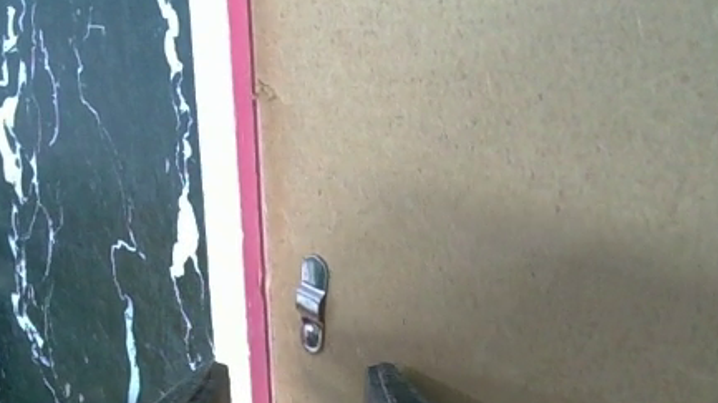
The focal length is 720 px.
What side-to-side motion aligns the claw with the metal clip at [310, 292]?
Roughly 0.4 centimeters right.
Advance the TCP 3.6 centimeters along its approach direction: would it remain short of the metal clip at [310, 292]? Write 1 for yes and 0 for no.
0
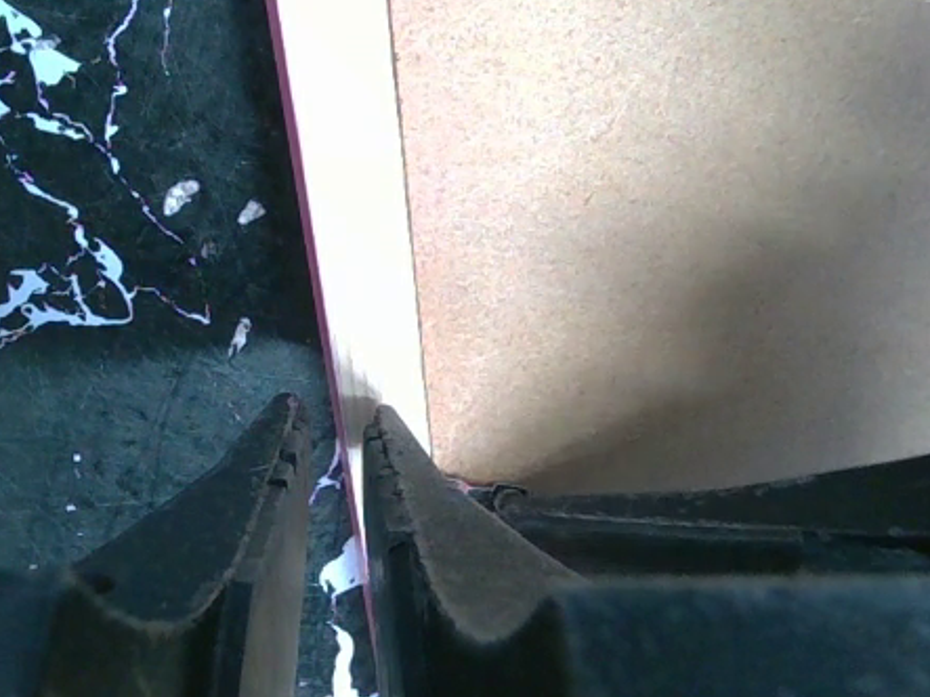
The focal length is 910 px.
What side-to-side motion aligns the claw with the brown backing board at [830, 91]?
Roughly 8.1 centimeters right.
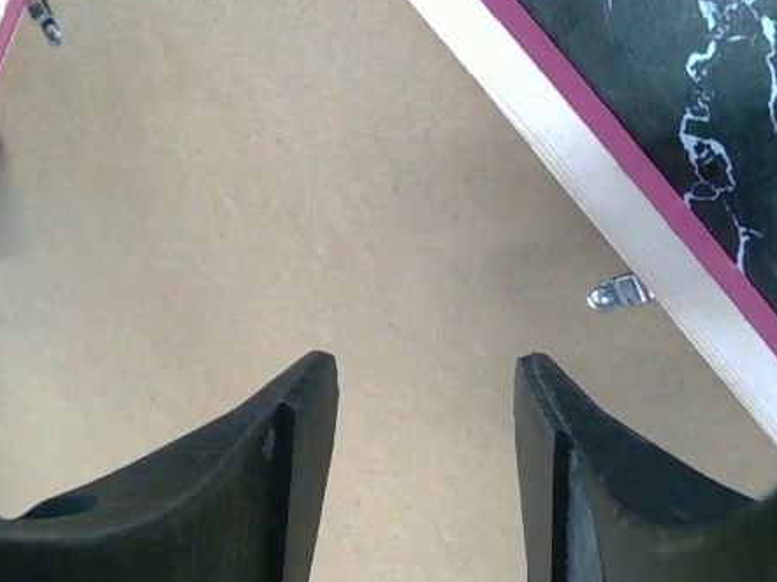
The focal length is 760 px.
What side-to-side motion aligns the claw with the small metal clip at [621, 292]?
Roughly 4.9 centimeters right.
